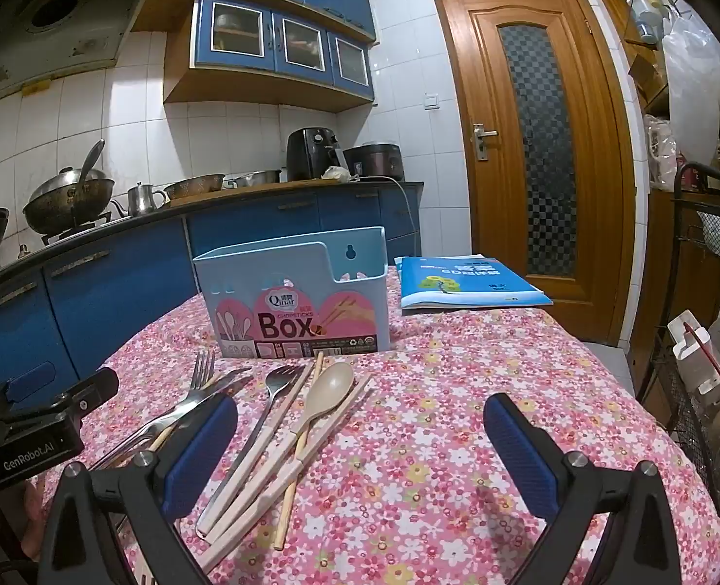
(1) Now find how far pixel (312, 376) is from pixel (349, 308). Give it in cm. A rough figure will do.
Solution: Somewhere around 7 centimetres.
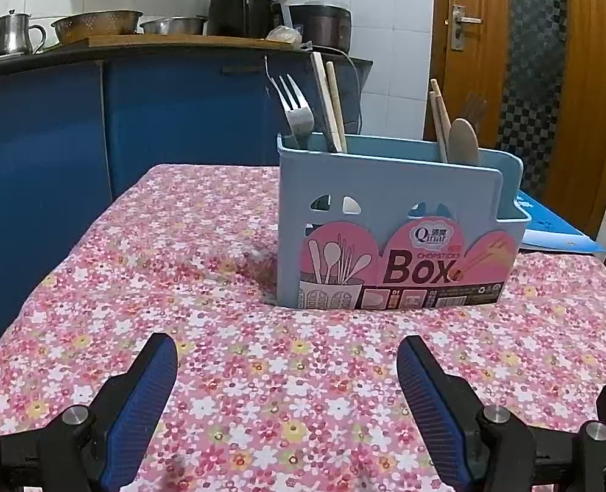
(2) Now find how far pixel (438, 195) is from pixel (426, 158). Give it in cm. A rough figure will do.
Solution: Somewhere around 6 centimetres.
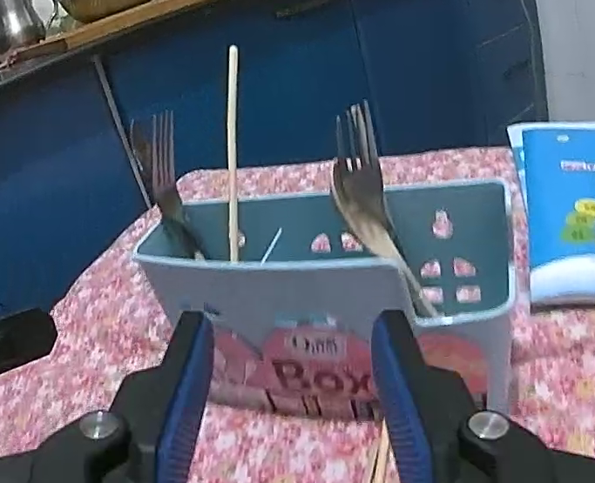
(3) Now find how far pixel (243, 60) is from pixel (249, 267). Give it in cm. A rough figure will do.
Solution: Somewhere around 61 centimetres.
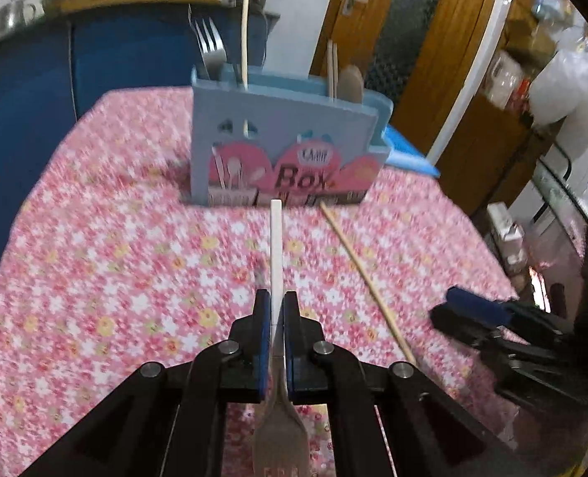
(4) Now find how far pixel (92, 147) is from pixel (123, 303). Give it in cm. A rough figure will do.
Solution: Somewhere around 22 centimetres.
